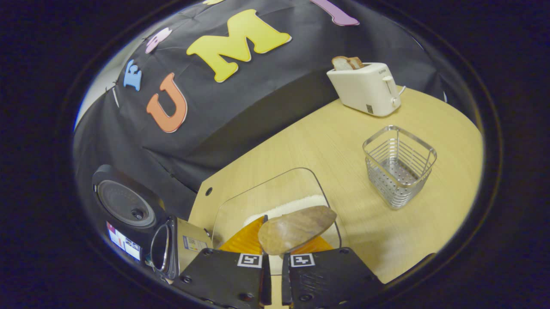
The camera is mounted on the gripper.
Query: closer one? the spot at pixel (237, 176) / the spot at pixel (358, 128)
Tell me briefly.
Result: the spot at pixel (358, 128)
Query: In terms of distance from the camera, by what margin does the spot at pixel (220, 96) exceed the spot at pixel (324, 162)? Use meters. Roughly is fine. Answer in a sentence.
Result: Depth difference is 0.14 m.
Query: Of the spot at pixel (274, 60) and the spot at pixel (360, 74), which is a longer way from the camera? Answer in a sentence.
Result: The spot at pixel (274, 60) lies farther out.
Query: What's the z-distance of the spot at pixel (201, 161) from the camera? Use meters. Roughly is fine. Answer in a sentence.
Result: I'd estimate 0.75 m.
